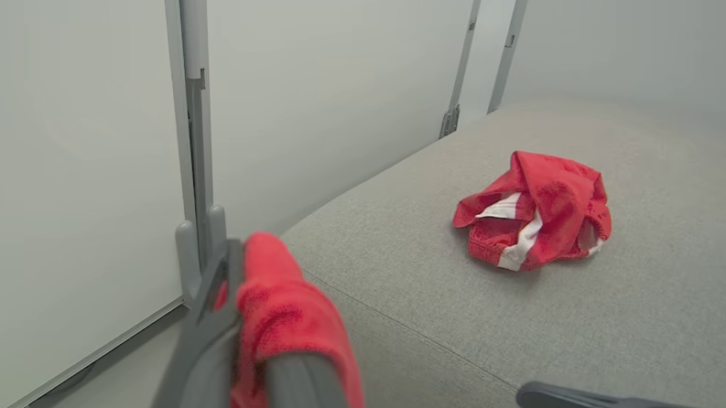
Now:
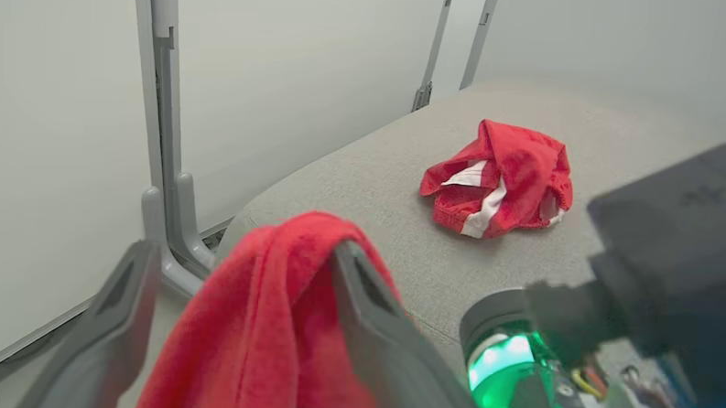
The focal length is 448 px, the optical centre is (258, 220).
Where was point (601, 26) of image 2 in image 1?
[631, 43]
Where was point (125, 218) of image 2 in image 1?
[159, 251]
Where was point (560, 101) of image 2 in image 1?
[593, 122]
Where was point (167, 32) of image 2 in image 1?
[198, 73]
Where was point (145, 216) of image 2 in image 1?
[179, 248]
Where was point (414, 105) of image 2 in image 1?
[442, 130]
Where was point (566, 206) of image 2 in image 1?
[605, 235]
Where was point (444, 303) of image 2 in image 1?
[484, 338]
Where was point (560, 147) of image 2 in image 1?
[596, 176]
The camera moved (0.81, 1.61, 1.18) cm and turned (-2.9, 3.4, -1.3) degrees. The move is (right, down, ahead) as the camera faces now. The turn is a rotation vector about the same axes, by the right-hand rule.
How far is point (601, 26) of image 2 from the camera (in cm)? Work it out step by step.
In image 1: (631, 43)
Lens distortion: too large to triangulate
Depth ≈ 113.3 cm
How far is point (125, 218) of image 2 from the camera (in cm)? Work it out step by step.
In image 1: (159, 251)
Lens distortion: small
With the camera's turn undone = (159, 251) rotated by (2.9, -3.4, 1.3) degrees = (131, 226)
Disparity in y = 226 - 218 = 8 px, too small to triangulate
Depth ≈ 77.4 cm
